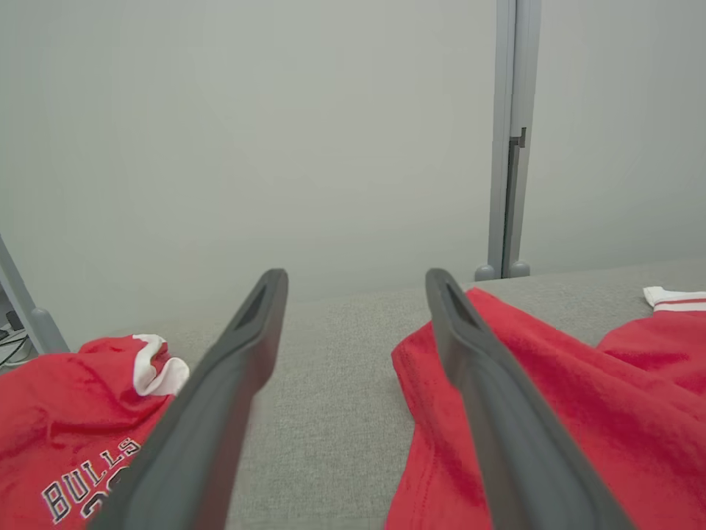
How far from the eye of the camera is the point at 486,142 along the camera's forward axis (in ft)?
2.02

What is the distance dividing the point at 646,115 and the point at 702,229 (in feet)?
0.94

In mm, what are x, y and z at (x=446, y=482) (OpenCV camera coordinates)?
(54, 125, 205)

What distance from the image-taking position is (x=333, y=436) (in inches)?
9.90

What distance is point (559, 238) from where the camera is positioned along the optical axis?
69.5 centimetres

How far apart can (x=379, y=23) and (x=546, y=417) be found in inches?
24.75

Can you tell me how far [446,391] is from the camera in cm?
23.1

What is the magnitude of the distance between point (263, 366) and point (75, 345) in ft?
3.21

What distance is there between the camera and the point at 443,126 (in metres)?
0.61

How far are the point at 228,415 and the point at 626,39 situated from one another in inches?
30.42

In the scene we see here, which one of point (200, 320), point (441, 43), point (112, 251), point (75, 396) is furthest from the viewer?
point (112, 251)

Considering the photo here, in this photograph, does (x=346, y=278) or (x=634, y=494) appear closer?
(x=634, y=494)

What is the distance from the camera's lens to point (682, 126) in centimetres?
59.2

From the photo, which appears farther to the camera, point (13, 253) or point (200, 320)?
point (13, 253)

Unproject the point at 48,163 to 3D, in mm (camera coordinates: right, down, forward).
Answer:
(-553, -183, 648)

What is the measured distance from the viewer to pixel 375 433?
0.25 m

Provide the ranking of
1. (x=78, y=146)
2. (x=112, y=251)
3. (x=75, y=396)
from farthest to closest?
1. (x=112, y=251)
2. (x=78, y=146)
3. (x=75, y=396)

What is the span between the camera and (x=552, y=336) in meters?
0.22

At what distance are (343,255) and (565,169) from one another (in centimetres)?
44.4

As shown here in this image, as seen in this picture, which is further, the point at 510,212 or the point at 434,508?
the point at 510,212

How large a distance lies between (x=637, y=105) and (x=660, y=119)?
5.4 centimetres

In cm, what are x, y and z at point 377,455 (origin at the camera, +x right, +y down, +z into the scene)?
(1.6, 12.3, 23.4)

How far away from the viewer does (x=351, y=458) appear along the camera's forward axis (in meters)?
0.23
